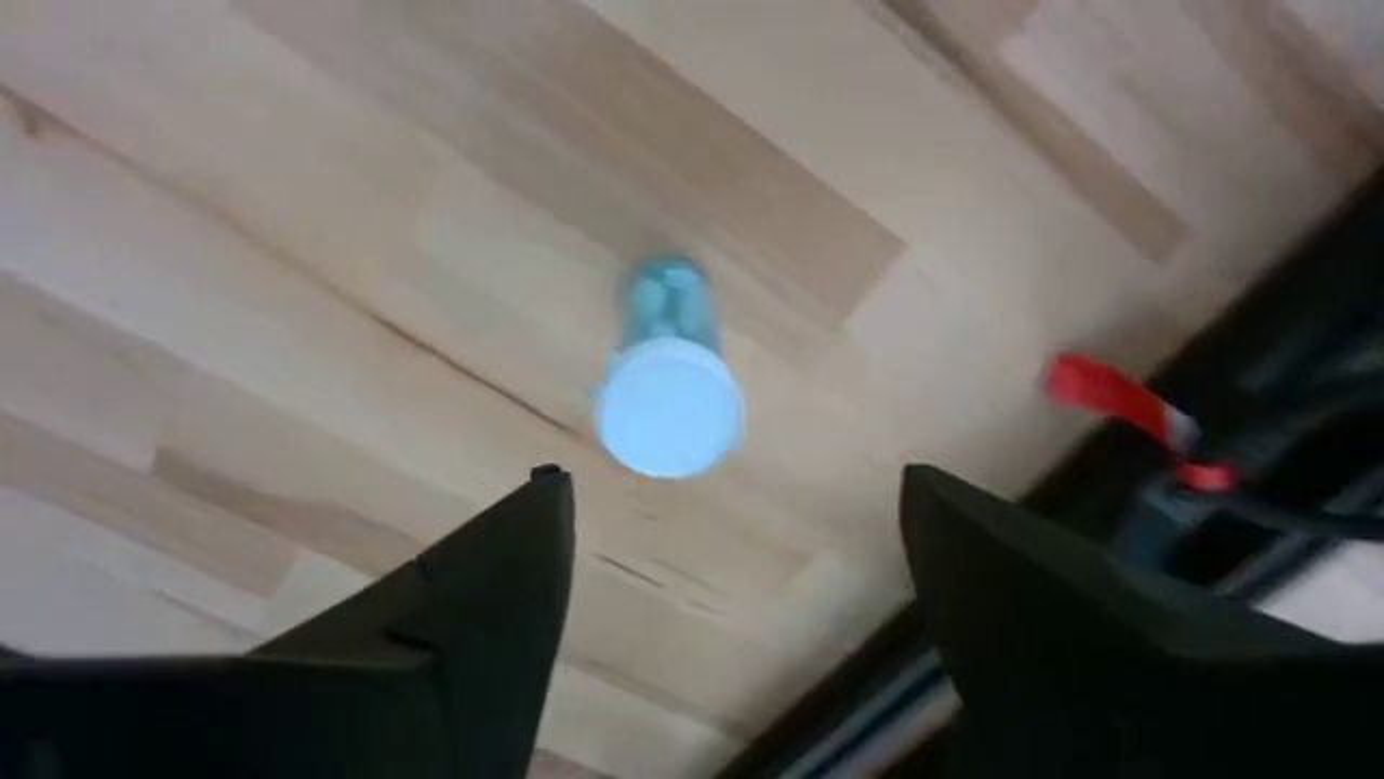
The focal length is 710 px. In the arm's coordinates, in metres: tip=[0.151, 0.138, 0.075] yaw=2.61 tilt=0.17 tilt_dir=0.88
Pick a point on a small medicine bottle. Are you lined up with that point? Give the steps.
Small medicine bottle: pixel (673, 405)
Going straight down, the gripper lands at: (739, 287)
Error right in the picture ≈ -0.013 m
Error up in the picture ≈ 0.003 m
Picture right, in the arm's axes = (cos(yaw), sin(yaw)) = (cos(2.61), sin(2.61)) = (-0.862, 0.507)
Picture up, in the arm's axes = (-sin(yaw), cos(yaw)) = (-0.507, -0.862)
Move = error right * picture right + error up * picture up = -0.013 * (-0.862, 0.507) + 0.003 * (-0.507, -0.862) = (0.010, -0.009) m
Goal = tip + move = (0.151, 0.138) + (0.010, -0.009) = (0.161, 0.129) m
Length of the move = sqrt(0.010^2 + (-0.009)^2) = 0.013 m
Lined up (within 0.02 m)? 0.013 < 0.02, so yes
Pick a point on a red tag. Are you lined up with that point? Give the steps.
Red tag: pixel (1114, 401)
Going straight down, the gripper lands at: (739, 287)
Error right in the picture ≈ 0.103 m
Error up in the picture ≈ -0.029 m
Picture right, in the arm's axes = (cos(yaw), sin(yaw)) = (cos(2.61), sin(2.61)) = (-0.862, 0.507)
Picture up, in the arm's axes = (-sin(yaw), cos(yaw)) = (-0.507, -0.862)
Move = error right * picture right + error up * picture up = 0.103 * (-0.862, 0.507) + (-0.029) * (-0.507, -0.862) = (-0.074, 0.077) m
Goal = tip + move = (0.151, 0.138) + (-0.074, 0.077) = (0.077, 0.215) m
Length of the move = sqrt((-0.074)^2 + 0.077^2) = 0.107 m
Lined up (within 0.02 m)? 0.107 >= 0.02, so no
